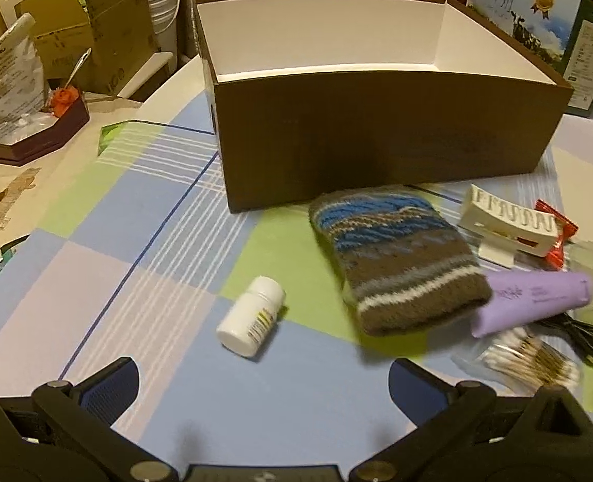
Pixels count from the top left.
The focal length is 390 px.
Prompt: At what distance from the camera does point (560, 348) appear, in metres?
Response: 0.248 metres

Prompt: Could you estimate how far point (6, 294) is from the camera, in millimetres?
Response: 250 millimetres

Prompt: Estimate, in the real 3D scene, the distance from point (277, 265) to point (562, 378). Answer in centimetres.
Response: 22.5 centimetres

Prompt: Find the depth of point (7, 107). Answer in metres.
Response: 0.776 metres

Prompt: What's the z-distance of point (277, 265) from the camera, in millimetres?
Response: 285 millimetres

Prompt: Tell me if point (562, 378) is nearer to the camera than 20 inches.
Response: Yes

